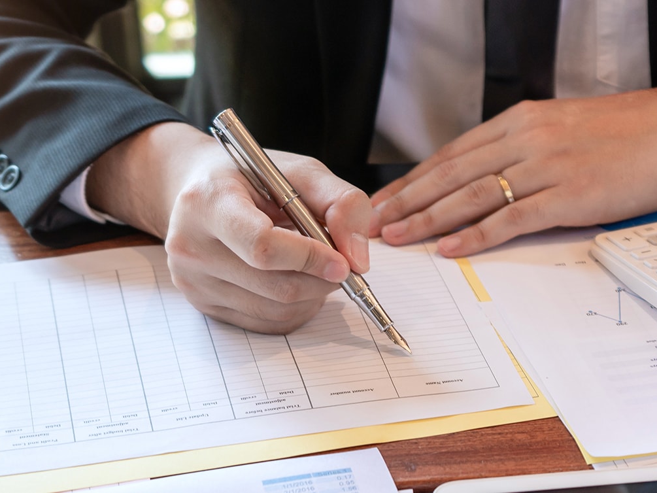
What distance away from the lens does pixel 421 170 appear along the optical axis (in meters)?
0.88

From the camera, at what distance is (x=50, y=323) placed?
737 mm

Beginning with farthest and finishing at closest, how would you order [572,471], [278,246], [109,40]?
[109,40]
[278,246]
[572,471]

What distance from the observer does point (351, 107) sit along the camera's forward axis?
1.15 meters

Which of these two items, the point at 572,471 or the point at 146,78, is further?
the point at 146,78

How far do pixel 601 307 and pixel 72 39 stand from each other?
25.7 inches

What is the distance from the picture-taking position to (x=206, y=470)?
0.56 m

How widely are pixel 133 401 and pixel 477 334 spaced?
9.0 inches

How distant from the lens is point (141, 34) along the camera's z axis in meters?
2.34

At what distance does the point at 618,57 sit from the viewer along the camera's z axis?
43.8 inches

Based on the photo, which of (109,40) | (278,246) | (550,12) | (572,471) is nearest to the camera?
(572,471)

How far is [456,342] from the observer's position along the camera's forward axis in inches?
26.4

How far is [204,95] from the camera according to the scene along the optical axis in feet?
4.21

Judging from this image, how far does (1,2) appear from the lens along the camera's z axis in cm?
110

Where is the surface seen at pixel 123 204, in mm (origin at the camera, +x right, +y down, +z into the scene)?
(-169, -36, 865)

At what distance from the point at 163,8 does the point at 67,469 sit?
189 centimetres

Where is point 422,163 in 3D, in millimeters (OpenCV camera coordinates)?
(87, -76, 890)

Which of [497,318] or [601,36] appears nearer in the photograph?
[497,318]

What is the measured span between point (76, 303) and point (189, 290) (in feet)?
0.33

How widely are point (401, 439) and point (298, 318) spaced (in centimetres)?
15

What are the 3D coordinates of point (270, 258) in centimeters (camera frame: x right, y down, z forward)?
(-3, 1, 63)

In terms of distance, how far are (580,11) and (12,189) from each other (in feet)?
2.08

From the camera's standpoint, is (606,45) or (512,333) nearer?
(512,333)
